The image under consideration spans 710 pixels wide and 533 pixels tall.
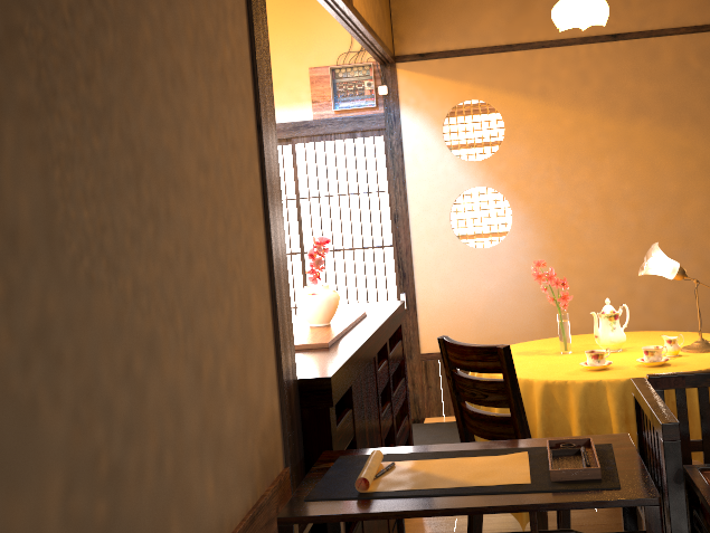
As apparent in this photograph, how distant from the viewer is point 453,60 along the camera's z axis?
6.66 m

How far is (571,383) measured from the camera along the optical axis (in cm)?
409

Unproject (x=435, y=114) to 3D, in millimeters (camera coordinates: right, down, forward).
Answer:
(550, -1039, 6707)

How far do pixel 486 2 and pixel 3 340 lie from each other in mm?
5707

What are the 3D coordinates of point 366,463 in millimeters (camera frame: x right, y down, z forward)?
(31, 511, 2637)

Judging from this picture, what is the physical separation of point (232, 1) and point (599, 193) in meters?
4.38

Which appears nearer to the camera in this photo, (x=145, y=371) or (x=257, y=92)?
(x=145, y=371)

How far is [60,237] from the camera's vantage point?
1.58m

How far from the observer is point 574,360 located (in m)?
4.55

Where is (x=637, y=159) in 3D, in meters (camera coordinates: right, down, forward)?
(1.89, -0.72, 6.52)

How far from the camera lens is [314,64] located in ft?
22.3

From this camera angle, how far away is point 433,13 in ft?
21.8

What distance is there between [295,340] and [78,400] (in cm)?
225

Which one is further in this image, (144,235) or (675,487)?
(675,487)

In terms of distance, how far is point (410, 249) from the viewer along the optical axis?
6.79m

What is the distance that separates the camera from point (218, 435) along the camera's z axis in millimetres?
2311

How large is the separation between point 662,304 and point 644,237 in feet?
1.52

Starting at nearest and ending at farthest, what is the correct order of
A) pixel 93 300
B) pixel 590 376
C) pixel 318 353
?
pixel 93 300
pixel 318 353
pixel 590 376

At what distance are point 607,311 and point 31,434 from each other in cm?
361

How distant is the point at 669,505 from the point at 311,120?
4.95 m

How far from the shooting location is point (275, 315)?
9.47ft

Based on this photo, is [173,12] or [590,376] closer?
[173,12]

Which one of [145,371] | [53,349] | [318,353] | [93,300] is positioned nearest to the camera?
[53,349]
